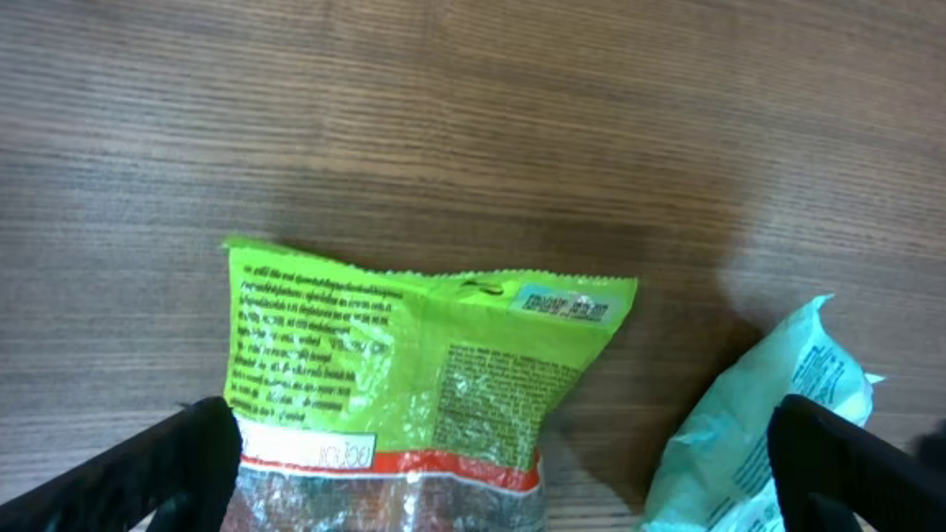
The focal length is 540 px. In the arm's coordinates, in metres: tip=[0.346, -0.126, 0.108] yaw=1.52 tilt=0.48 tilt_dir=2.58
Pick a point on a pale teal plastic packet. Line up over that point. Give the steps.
Pale teal plastic packet: pixel (711, 493)
Going straight down, the gripper lands at: (438, 325)
Offset right in the picture ≈ 0.109 m
Offset up in the picture ≈ -0.073 m
Picture right, in the arm's axes = (cos(yaw), sin(yaw)) = (cos(1.52), sin(1.52)) = (0.051, 0.999)
Picture up, in the arm's axes = (-sin(yaw), cos(yaw)) = (-0.999, 0.051)
Move = offset right × picture right + offset up × picture up = 0.109 × (0.051, 0.999) + (-0.073) × (-0.999, 0.051) = (0.078, 0.105) m
Goal = tip + move = (0.346, -0.126) + (0.078, 0.105) = (0.424, -0.021) m
Distance to move = √(0.078² + 0.105²) = 0.131 m
Already lined up (within 0.02 m)? 0.131 ≥ 0.02, so no
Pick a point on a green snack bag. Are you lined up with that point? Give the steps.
Green snack bag: pixel (401, 370)
Going straight down, the gripper lands at: (438, 325)
Offset right in the picture ≈ -0.012 m
Offset up in the picture ≈ -0.015 m
Picture right, in the arm's axes = (cos(yaw), sin(yaw)) = (cos(1.52), sin(1.52)) = (0.051, 0.999)
Picture up, in the arm's axes = (-sin(yaw), cos(yaw)) = (-0.999, 0.051)
Move = offset right × picture right + offset up × picture up = -0.012 × (0.051, 0.999) + (-0.015) × (-0.999, 0.051) = (0.014, -0.013) m
Goal = tip + move = (0.346, -0.126) + (0.014, -0.013) = (0.360, -0.139) m
Distance to move = √(0.014² + (-0.013)²) = 0.019 m
Lined up (within 0.02 m)? 0.019 < 0.02, so yes
